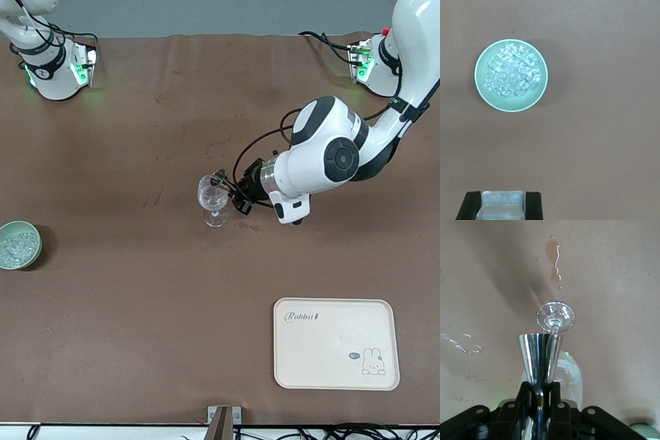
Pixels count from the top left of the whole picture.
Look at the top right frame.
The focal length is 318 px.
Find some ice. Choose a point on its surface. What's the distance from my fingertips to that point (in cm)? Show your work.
Where the fingertips would meet: pixel (502, 208), depth ≈ 16.4 cm
Ice: pixel (512, 73), depth ≈ 60.2 cm
Forward = object depth − fingertip depth = 60.2 − 16.4 = 43.8 cm
Right of the fingertips ≈ -1.1 cm
Down from the fingertips ≈ -9.9 cm
Distance = √(forward² + right² + down²) = √(43.8² + (-1.1)² + (-9.9)²) = 44.9 cm
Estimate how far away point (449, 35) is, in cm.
62.4
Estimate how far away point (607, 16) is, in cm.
60.0
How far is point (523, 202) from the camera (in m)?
0.15
